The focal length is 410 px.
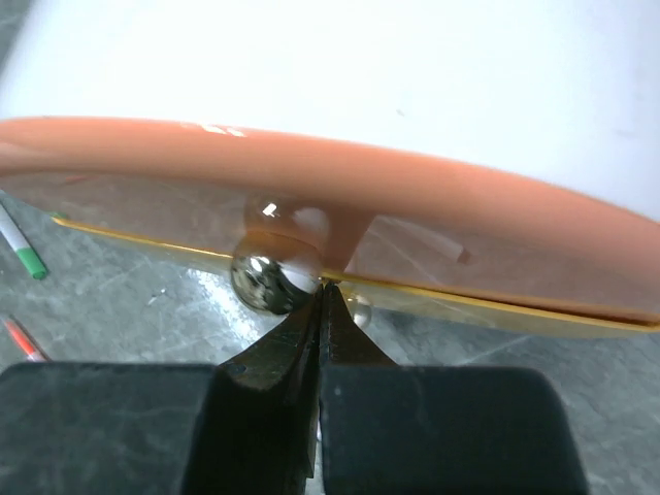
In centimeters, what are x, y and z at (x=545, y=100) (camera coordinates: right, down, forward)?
(4.1, -2.9, 7.9)

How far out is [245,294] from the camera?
0.350ft

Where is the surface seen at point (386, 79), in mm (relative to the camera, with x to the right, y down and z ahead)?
(9, -32, 78)

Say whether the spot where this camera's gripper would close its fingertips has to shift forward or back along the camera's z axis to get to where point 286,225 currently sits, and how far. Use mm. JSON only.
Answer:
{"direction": "back", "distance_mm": 52}

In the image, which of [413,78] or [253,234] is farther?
[253,234]

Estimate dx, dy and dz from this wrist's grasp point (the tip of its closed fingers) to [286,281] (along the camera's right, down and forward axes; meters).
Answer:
(-0.008, -0.009, -0.045)

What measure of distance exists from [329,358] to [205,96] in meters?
0.057

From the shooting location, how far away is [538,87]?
0.079 meters

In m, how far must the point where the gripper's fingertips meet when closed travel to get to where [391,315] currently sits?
0.161

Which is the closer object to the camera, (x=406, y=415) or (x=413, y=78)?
(x=406, y=415)

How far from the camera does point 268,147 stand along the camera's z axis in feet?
0.236

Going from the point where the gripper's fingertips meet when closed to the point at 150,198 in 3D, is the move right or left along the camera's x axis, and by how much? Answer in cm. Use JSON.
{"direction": "left", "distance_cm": 4.0}

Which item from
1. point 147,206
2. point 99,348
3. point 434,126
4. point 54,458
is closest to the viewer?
point 54,458

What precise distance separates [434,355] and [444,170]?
24.3 centimetres

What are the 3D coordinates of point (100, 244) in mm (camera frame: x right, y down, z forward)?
(-211, -1, 358)

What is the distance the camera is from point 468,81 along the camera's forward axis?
79 millimetres

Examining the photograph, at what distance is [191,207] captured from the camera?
99mm

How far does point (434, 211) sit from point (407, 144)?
0.045ft

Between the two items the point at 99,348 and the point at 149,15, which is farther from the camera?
the point at 99,348

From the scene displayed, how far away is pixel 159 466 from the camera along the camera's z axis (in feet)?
0.095

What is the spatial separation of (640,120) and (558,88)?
0.018m

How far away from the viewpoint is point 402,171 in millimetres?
71

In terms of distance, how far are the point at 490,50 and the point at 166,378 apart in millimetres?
81

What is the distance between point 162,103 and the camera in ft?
0.260

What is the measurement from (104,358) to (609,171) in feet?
1.220

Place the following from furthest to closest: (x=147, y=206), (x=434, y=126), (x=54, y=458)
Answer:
(x=147, y=206)
(x=434, y=126)
(x=54, y=458)

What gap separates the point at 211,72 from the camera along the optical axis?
0.264 ft
